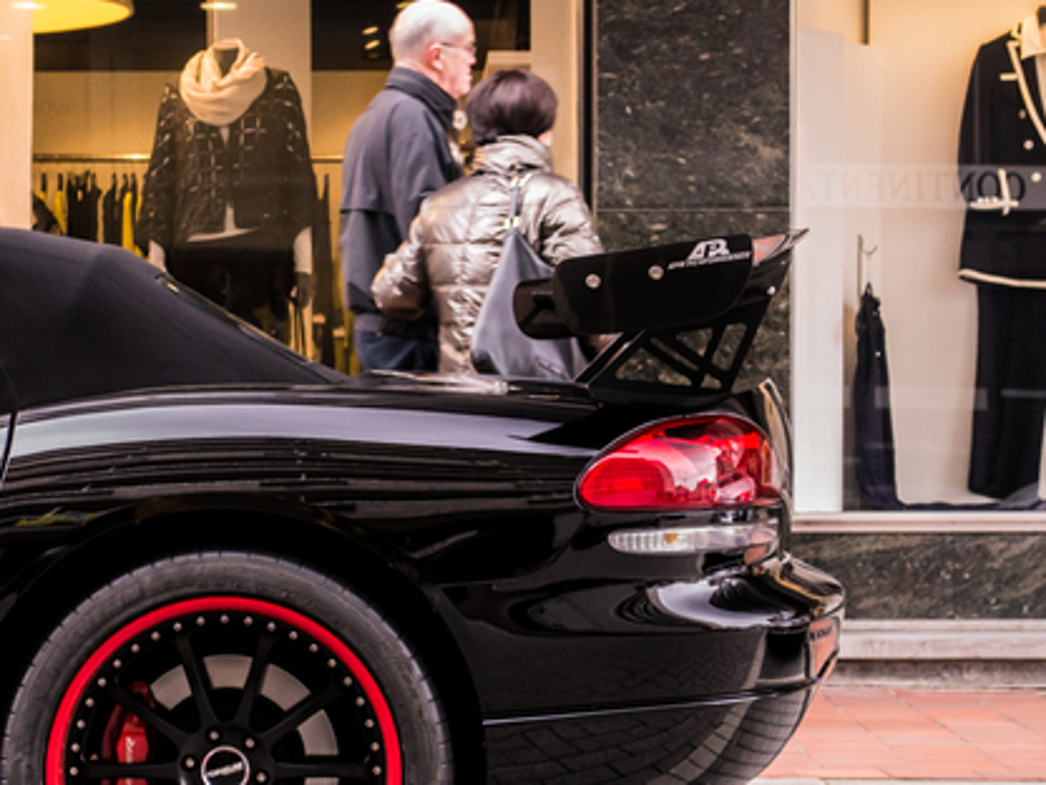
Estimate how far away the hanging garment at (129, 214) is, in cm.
768.4
